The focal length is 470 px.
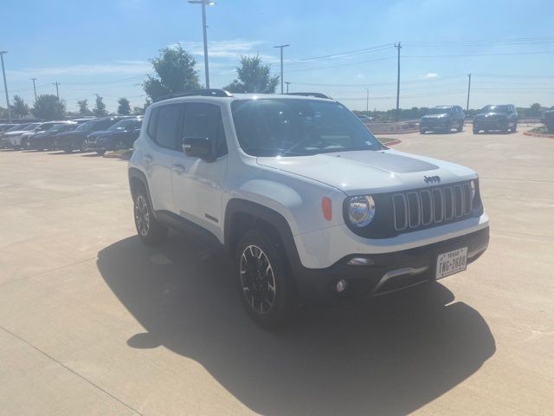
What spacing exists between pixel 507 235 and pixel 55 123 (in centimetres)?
2842

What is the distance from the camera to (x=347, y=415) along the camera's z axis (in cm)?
283

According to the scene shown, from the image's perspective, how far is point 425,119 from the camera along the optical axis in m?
30.9

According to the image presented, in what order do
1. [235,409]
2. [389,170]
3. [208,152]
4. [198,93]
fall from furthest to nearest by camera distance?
[198,93] → [208,152] → [389,170] → [235,409]

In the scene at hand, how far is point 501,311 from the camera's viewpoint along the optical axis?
4129mm

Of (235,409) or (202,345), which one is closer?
(235,409)

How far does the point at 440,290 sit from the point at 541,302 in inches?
34.1

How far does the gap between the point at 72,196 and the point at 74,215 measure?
7.24 feet

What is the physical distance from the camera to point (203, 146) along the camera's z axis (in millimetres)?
4223

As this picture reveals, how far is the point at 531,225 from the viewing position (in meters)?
6.91

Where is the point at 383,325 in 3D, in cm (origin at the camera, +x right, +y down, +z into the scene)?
(89, 99, 398)

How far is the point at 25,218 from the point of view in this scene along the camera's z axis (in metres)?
8.29

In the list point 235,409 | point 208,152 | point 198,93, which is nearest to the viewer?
point 235,409

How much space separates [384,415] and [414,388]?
359 mm

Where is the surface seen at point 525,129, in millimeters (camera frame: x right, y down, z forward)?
(19131, -6043, 36531)

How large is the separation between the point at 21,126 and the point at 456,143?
2849cm

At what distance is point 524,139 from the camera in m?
24.8

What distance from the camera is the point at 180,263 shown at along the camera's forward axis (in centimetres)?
561

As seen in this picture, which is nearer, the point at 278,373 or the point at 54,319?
the point at 278,373

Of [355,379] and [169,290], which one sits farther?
[169,290]

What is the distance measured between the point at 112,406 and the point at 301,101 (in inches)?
131

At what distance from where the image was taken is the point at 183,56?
1076 inches

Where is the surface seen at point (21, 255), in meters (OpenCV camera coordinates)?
(-3.31, 0.61, 6.14)
